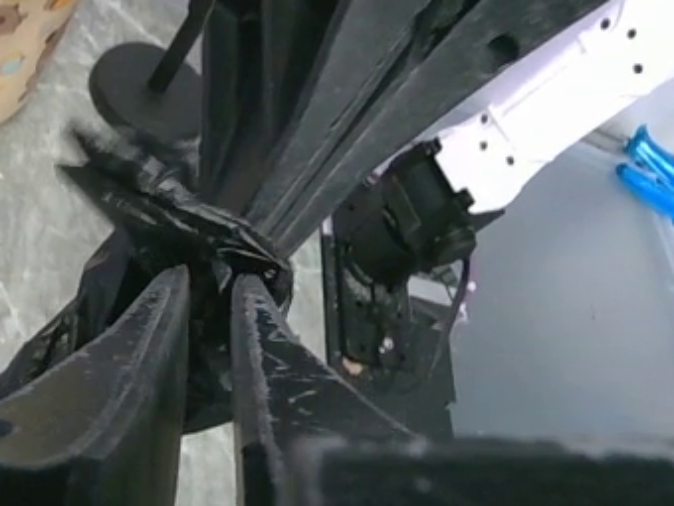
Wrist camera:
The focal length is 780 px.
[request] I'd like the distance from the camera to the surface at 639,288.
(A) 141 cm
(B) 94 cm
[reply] B
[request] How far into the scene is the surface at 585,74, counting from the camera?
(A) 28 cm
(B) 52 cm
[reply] B
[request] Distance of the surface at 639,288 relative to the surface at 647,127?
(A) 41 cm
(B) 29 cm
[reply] B
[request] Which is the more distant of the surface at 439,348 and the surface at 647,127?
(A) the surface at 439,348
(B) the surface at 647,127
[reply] B
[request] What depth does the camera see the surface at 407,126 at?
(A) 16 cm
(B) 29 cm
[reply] A
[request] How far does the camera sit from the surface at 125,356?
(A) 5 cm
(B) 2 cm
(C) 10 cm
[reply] C
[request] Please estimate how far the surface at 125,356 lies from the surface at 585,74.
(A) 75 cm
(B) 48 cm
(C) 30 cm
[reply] B
